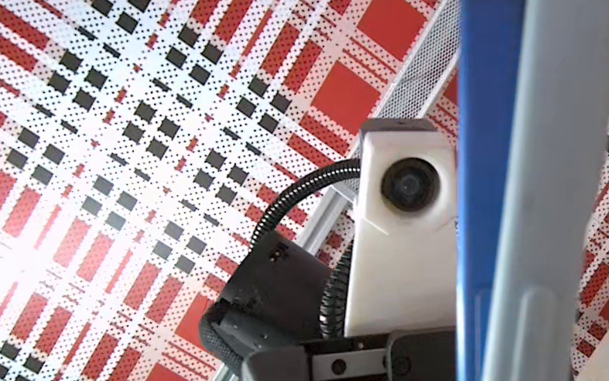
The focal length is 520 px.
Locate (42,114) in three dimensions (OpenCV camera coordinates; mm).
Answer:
(-313, -83, 846)

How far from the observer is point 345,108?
760 mm

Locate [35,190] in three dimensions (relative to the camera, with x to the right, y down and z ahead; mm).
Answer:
(-330, 8, 854)

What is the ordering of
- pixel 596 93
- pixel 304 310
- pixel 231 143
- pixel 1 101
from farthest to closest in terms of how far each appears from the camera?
pixel 1 101 → pixel 231 143 → pixel 304 310 → pixel 596 93

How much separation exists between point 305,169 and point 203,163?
0.136 metres

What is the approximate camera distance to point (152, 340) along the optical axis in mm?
834

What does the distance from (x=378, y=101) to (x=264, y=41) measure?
16.5 centimetres

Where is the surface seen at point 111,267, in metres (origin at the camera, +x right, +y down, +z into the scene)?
(-0.246, 0.105, 0.841)

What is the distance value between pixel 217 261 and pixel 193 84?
22.5 cm

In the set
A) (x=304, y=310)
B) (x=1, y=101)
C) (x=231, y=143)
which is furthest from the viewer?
(x=1, y=101)

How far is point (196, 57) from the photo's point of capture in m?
0.800

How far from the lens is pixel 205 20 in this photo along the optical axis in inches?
31.28

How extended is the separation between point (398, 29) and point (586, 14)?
728 millimetres

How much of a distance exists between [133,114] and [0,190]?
0.196 m

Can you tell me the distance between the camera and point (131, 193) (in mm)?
828

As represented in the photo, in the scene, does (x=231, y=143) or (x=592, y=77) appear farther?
(x=231, y=143)

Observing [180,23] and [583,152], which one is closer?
[583,152]

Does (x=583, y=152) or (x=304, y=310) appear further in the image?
(x=304, y=310)

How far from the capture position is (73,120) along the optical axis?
0.838 meters

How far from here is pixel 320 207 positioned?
29.59 inches

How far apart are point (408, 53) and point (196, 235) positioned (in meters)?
0.377

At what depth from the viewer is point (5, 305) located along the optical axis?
0.873m

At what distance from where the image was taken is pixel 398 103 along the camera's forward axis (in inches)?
27.58
